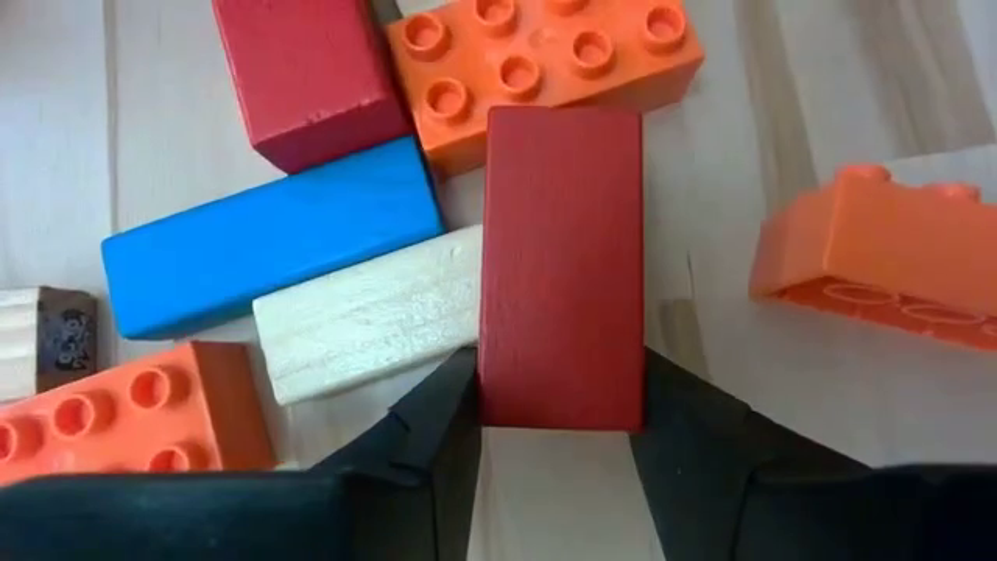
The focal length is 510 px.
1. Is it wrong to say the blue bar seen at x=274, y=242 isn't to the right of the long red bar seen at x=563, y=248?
No.
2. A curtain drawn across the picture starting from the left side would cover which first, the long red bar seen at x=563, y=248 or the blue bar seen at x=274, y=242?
The blue bar.
